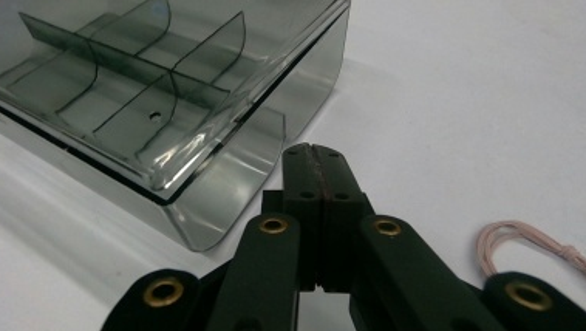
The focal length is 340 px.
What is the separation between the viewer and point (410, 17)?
0.745 feet

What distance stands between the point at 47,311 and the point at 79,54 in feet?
0.47

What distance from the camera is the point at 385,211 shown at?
0.14m

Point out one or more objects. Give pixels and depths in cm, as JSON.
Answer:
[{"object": "box", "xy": [147, 92], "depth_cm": 17.9}]

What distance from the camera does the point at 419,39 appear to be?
8.32 inches

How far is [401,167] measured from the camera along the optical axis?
14.9cm

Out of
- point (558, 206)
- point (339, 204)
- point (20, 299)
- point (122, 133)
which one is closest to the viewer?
point (339, 204)

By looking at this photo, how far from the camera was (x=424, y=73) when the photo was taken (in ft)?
0.62

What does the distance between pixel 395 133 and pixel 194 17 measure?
0.473ft

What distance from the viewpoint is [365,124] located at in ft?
0.54

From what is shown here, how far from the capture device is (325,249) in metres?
0.08

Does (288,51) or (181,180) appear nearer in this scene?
(181,180)

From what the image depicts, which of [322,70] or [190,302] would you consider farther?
[322,70]

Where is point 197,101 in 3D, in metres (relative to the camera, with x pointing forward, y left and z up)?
(0.173, 0.050, 0.033)

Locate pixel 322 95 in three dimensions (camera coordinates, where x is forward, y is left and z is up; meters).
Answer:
(0.167, -0.014, 0.035)

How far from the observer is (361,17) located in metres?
0.23

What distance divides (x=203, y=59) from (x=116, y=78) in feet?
0.16

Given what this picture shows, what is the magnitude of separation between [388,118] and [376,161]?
0.095ft
